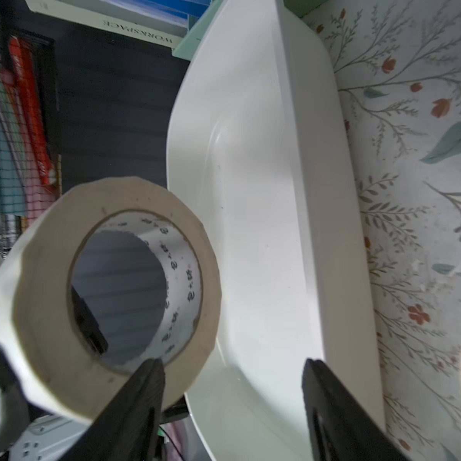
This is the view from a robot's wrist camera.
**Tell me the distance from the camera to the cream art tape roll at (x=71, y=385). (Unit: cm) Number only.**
10.4

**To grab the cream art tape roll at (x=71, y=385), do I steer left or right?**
left

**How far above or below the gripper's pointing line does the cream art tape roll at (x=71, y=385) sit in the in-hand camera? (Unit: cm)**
down 1.2

